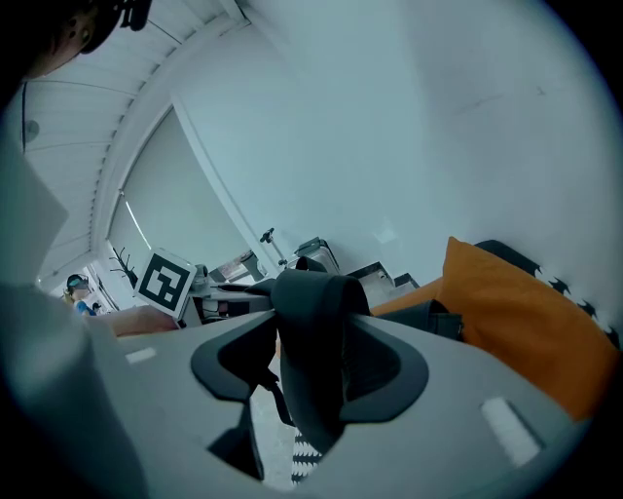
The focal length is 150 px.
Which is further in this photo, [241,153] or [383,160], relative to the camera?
[241,153]

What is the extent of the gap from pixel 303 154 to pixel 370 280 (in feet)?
3.936

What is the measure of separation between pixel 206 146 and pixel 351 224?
4.564 ft

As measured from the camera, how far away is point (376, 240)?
44.10 inches

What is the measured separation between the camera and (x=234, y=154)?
0.978m

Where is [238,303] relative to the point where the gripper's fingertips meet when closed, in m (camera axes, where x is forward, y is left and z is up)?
(0.081, 0.094, -0.028)

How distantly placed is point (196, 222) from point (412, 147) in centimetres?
192.6

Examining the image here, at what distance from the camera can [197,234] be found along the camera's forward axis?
1470 mm

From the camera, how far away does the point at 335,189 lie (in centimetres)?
105.3

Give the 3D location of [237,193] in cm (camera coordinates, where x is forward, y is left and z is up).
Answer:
(110.5, 60.1, 43.2)

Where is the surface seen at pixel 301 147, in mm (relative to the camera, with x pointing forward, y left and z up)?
(947, 62, 709)

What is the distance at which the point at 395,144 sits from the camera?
17.74 inches

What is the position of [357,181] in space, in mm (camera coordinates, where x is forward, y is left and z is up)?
(1012, -354, 475)

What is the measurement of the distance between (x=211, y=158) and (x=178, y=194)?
0.741 m

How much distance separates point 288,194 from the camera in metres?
1.091

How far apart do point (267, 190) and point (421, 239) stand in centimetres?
107.3

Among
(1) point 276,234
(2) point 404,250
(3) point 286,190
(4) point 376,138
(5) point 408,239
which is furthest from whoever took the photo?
(1) point 276,234

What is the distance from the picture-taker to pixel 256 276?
1.468 m

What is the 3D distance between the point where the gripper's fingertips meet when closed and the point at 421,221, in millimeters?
685

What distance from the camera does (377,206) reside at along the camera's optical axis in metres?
1.031

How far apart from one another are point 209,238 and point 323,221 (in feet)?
4.216

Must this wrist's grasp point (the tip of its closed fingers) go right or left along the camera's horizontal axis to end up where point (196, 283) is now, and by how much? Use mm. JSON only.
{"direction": "left", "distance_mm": 152}

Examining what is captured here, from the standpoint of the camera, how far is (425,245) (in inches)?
23.49

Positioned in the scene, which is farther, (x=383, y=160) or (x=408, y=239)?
(x=408, y=239)

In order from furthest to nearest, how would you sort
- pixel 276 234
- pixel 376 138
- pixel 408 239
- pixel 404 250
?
pixel 276 234
pixel 404 250
pixel 408 239
pixel 376 138

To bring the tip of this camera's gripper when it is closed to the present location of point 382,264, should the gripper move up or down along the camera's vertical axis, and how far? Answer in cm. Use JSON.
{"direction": "down", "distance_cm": 11.8}

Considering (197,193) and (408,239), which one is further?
(197,193)
